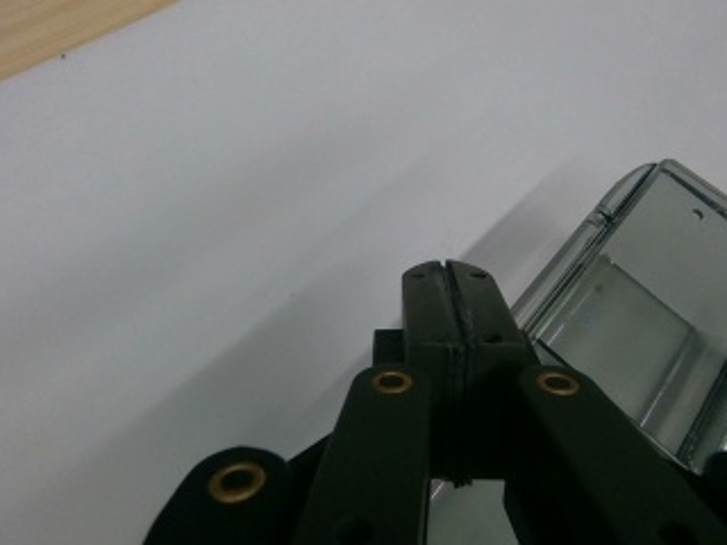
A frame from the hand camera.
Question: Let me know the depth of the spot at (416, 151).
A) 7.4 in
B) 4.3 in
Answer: A

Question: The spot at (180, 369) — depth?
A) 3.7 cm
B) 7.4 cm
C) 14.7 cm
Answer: C

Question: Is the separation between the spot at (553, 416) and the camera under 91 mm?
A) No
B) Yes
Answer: B

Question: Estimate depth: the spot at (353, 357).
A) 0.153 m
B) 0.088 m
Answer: A

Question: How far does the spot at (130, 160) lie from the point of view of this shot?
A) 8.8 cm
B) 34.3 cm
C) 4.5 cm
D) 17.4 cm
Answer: D

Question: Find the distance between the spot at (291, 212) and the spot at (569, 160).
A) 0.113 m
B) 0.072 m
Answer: A

